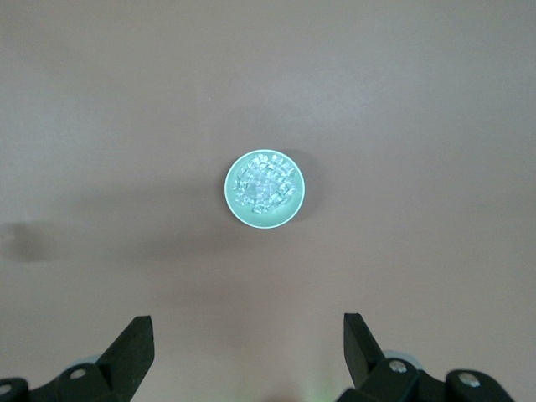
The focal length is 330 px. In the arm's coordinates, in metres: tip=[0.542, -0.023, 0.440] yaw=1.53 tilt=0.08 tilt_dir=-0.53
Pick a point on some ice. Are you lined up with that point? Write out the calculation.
Ice: at (265, 182)
Spot straight below the gripper: (270, 192)
Offset right in the image ≈ -0.009 m
Offset up in the image ≈ 0.018 m
Image right, in the arm's axes = (cos(yaw), sin(yaw)) = (cos(1.53), sin(1.53)) = (0.041, 0.999)
Image up, in the arm's axes = (-sin(yaw), cos(yaw)) = (-0.999, 0.041)
Move = offset right * image right + offset up * image up = -0.009 * (0.041, 0.999) + 0.018 * (-0.999, 0.041) = (-0.018, -0.008) m
Target = tip + move = (0.542, -0.023) + (-0.018, -0.008) = (0.524, -0.031) m
Distance to move = sqrt((-0.018)^2 + (-0.008)^2) = 0.01970 m
Lined up (within 0.02 m)? 0.01970 < 0.02, so yes
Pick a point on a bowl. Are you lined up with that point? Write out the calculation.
Bowl: at (229, 199)
Spot straight below the gripper: (270, 192)
Offset right in the image ≈ -0.070 m
Offset up in the image ≈ -0.009 m
Image right, in the arm's axes = (cos(yaw), sin(yaw)) = (cos(1.53), sin(1.53)) = (0.041, 0.999)
Image up, in the arm's axes = (-sin(yaw), cos(yaw)) = (-0.999, 0.041)
Move = offset right * image right + offset up * image up = -0.070 * (0.041, 0.999) + (-0.009) * (-0.999, 0.041) = (0.006, -0.070) m
Target = tip + move = (0.542, -0.023) + (0.006, -0.070) = (0.548, -0.093) m
Distance to move = sqrt(0.006^2 + (-0.070)^2) = 0.070 m
Lined up (within 0.02 m)? 0.070 >= 0.02, so no
